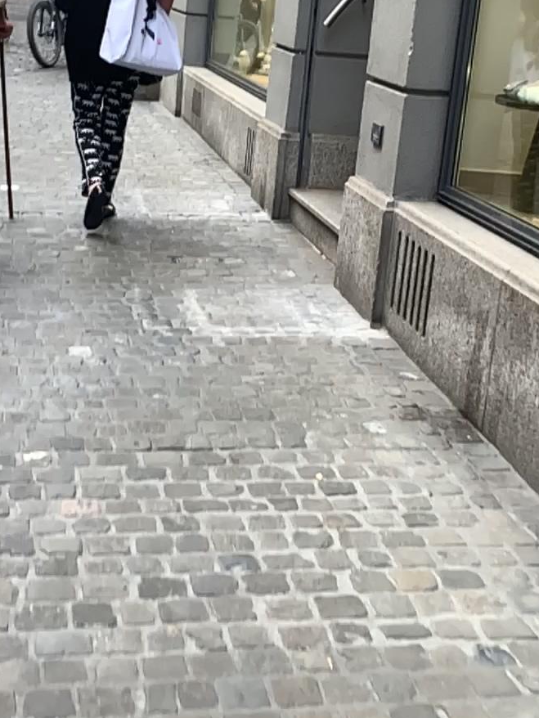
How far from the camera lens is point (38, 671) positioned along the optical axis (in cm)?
245

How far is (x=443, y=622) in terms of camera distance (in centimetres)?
274

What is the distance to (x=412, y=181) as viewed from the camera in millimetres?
4739

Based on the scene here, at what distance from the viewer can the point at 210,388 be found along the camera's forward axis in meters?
4.02

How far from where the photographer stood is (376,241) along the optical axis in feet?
15.7

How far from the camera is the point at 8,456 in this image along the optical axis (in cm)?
340

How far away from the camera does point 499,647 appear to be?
2657 millimetres

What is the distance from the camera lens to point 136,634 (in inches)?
103

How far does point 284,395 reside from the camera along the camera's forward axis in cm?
402
